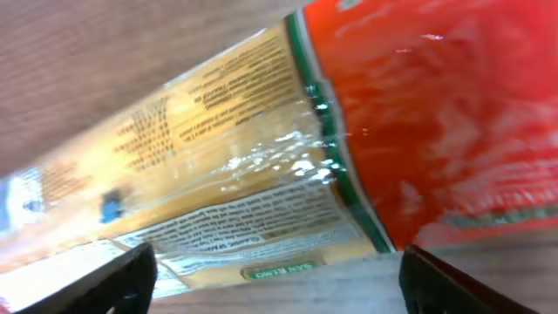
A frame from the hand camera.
[request] Before grasping the packet, should you move the gripper right?
[reply] Yes.
[request] To line the tool tip up with the packet, do you move up or down in the image?
[reply] Per the wrist feed, pointing the jaws at the packet needs a move up.
[request] Can you tell how far the packet is from the camera, in mm?
[reply] The photo places the packet at a depth of 80 millimetres.
